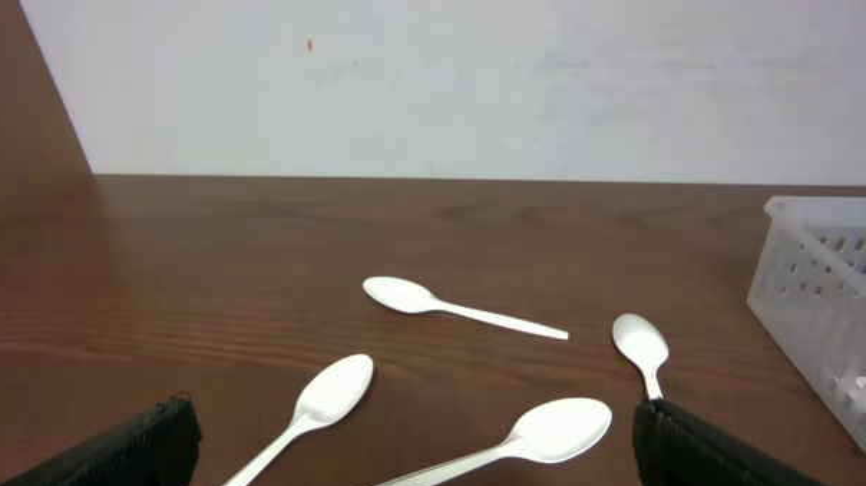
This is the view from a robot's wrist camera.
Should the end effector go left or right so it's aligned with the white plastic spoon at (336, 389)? Left, that's it.
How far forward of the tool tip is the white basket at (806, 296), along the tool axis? Roughly 19.0cm ahead of the tips.
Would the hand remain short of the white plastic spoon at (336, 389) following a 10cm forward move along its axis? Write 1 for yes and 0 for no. 1
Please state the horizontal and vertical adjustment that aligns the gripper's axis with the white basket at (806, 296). Go 25.9cm to the right and 8.2cm down.
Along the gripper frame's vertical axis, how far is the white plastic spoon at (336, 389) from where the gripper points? Shift 13.9cm down.
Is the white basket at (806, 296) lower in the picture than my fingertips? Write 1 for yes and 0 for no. 0.
